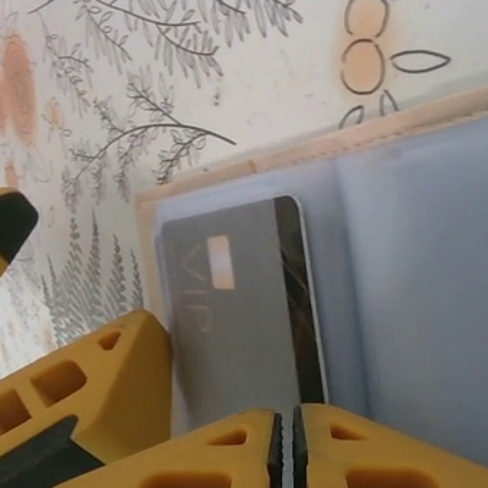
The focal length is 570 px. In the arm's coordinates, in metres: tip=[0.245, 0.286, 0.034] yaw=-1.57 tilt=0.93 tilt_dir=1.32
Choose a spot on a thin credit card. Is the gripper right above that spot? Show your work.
Thin credit card: pixel (236, 261)
Going straight down, the gripper lands at: (355, 402)
Error right in the picture ≈ -0.032 m
Error up in the picture ≈ 0.019 m
Picture right, in the arm's axes = (cos(yaw), sin(yaw)) = (cos(-1.57), sin(-1.57)) = (0.001, -1.000)
Picture up, in the arm's axes = (-sin(yaw), cos(yaw)) = (1.000, 0.001)
Move = error right × picture right + error up × picture up = -0.032 × (0.001, -1.000) + 0.019 × (1.000, 0.001) = (0.019, 0.032) m
Target = tip + move = (0.245, 0.286) + (0.019, 0.032) = (0.264, 0.318) m
Distance to move = √(0.019² + 0.032²) = 0.037 m
Lined up (within 0.02 m)? 0.037 ≥ 0.02, so no
